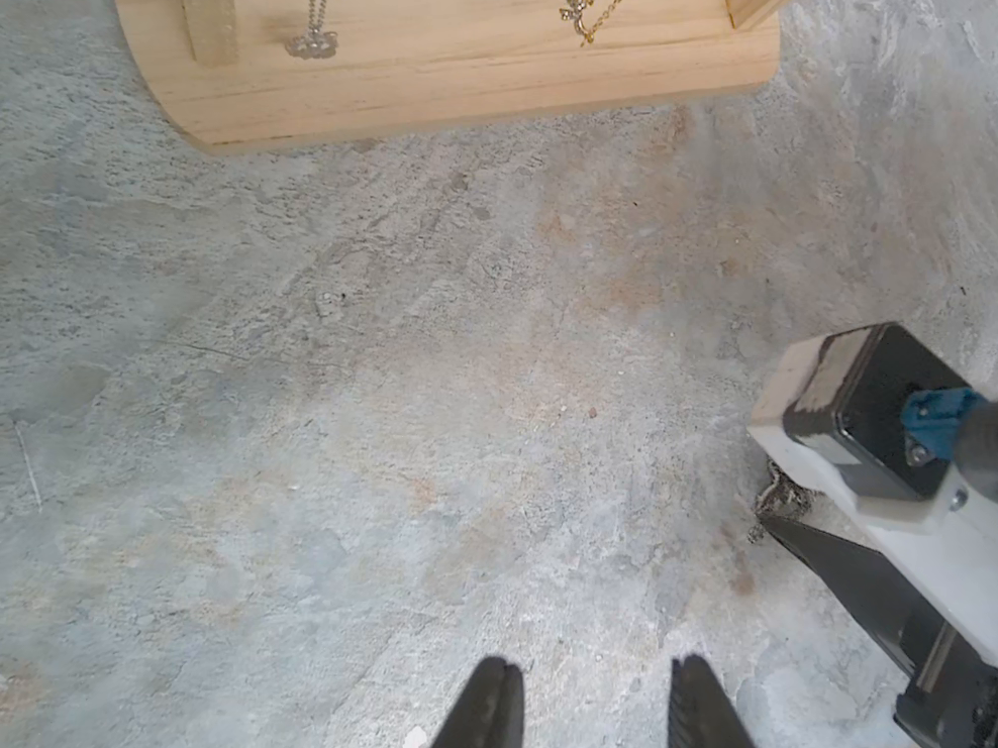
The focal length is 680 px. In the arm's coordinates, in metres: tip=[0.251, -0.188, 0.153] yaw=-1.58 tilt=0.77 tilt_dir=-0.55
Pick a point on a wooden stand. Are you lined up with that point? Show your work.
Wooden stand: at (453, 52)
Where the gripper would land if it went straight down: (402, 534)
Offset right in the picture ≈ 0.008 m
Offset up in the picture ≈ 0.153 m
Picture right, in the arm's axes = (cos(yaw), sin(yaw)) = (cos(-1.58), sin(-1.58)) = (-0.009, -1.000)
Picture up, in the arm's axes = (-sin(yaw), cos(yaw)) = (1.000, -0.009)
Move = offset right × picture right + offset up × picture up = 0.008 × (-0.009, -1.000) + 0.153 × (1.000, -0.009) = (0.153, -0.009) m
New position = tip + move = (0.251, -0.188) + (0.153, -0.009) = (0.404, -0.197) m
Distance to move = √(0.153² + (-0.009)²) = 0.153 m
Lined up (within 0.02 m)? 0.153 ≥ 0.02, so no
